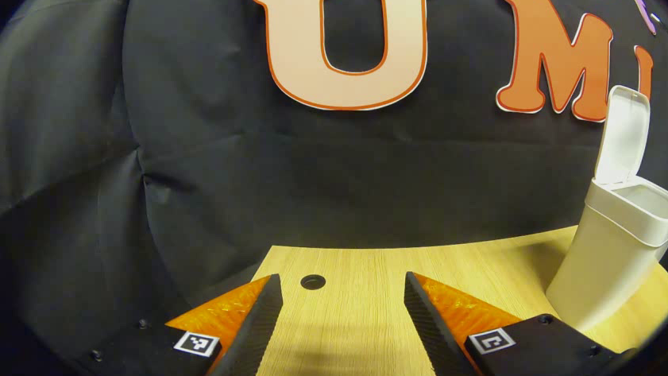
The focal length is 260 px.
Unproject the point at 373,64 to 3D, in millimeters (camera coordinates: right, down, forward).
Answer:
(70, -246, 397)

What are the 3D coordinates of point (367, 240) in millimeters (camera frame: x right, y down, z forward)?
(86, 157, 650)

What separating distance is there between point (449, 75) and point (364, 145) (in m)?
0.23

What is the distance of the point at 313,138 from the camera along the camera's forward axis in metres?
0.50

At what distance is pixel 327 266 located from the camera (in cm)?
62.1

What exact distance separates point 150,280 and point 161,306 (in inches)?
3.34

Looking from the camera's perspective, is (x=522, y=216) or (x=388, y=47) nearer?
(x=388, y=47)

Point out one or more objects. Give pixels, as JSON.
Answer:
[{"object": "table", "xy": [351, 370]}]

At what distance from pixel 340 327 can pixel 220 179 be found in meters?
0.43

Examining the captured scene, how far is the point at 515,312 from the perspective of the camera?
376mm

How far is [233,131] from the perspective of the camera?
1.642ft

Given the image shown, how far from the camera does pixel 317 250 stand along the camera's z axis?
686 mm

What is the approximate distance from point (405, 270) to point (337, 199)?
0.856ft

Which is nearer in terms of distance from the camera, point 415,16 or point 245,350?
point 245,350

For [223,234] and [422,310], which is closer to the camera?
[422,310]

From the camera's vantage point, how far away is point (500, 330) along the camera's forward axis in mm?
67

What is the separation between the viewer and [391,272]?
1.898 feet

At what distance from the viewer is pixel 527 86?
358mm
